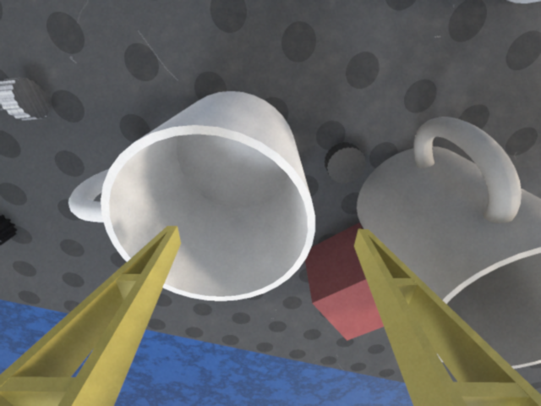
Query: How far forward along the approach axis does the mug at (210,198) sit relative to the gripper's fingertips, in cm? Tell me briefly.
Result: Looks like 9.2 cm.
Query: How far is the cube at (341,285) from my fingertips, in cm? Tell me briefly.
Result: Around 10.4 cm, I'd say.
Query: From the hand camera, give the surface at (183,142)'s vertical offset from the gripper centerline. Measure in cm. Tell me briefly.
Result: Estimate: 0.9 cm up.
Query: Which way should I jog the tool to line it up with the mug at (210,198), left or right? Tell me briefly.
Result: Left.
